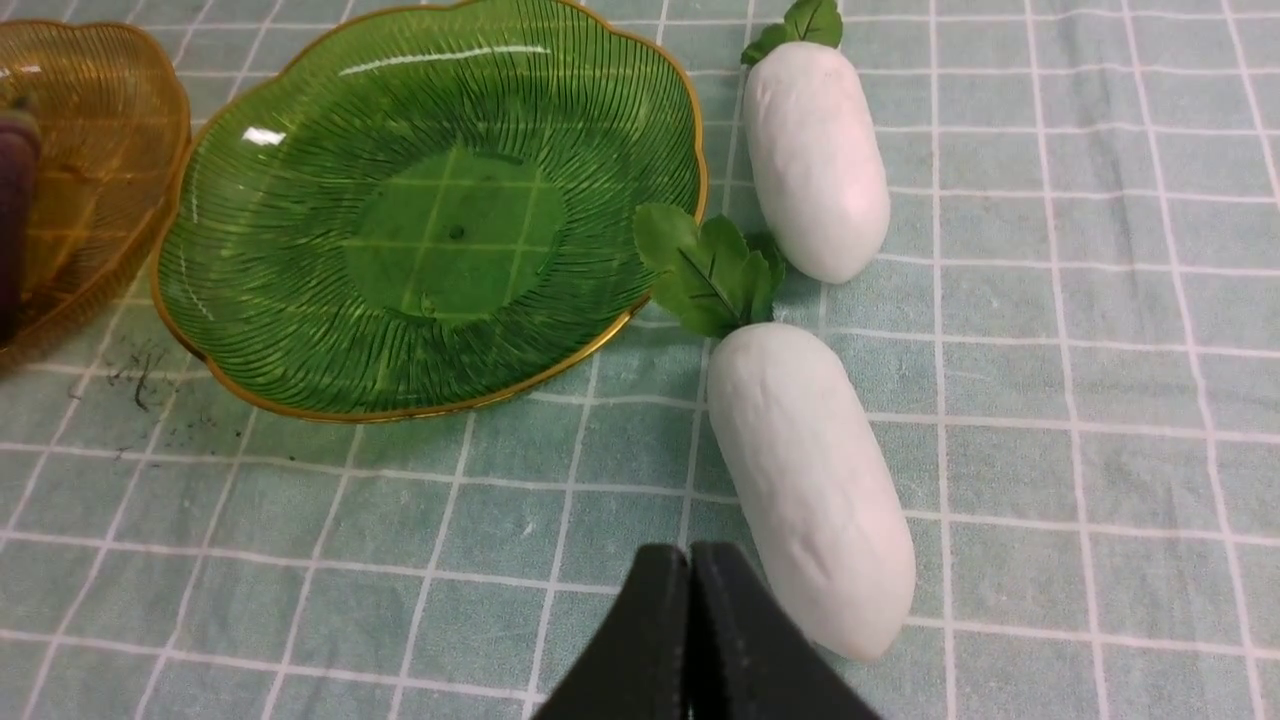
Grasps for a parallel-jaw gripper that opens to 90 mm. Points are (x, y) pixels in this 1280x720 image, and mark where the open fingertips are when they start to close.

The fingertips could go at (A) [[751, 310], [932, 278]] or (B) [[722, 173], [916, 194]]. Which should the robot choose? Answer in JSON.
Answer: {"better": "B", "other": "slips"}

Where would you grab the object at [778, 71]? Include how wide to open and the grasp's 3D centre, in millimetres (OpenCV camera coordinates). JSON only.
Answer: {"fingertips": [[729, 189], [897, 162]], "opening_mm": 75, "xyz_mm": [68, -89, 403]}

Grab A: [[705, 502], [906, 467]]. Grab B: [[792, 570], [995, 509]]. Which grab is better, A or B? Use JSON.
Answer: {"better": "A", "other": "finger_hits_object"}

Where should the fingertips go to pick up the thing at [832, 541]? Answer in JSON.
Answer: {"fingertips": [[711, 518], [906, 458]]}

